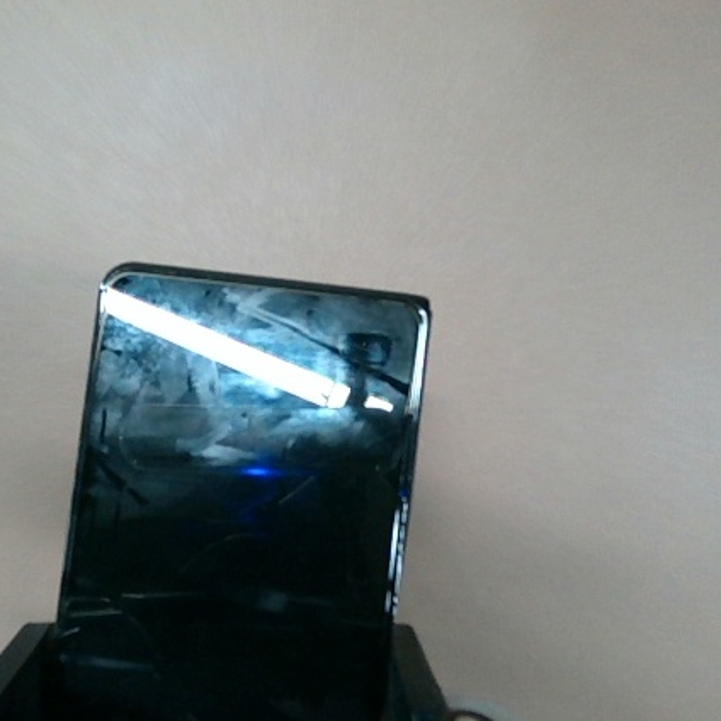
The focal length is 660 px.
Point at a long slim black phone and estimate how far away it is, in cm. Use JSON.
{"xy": [252, 403], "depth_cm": 13.9}
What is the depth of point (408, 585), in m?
0.23
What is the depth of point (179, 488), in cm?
13.9
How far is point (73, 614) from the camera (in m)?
0.14
